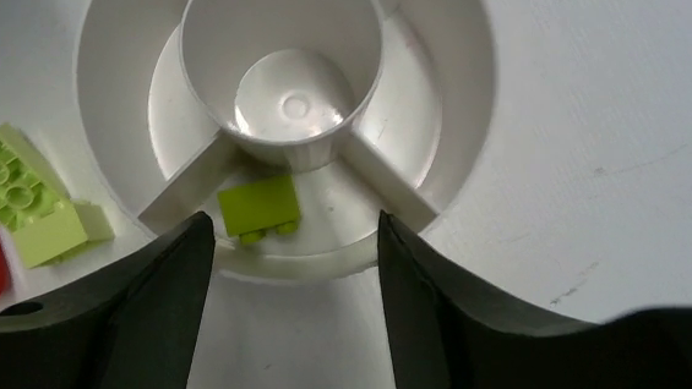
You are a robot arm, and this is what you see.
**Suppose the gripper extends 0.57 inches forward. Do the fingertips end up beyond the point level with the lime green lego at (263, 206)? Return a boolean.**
false

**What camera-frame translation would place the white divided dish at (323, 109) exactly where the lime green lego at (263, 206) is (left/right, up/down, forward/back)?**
left by 1.0 inches, down by 1.8 inches and back by 1.6 inches

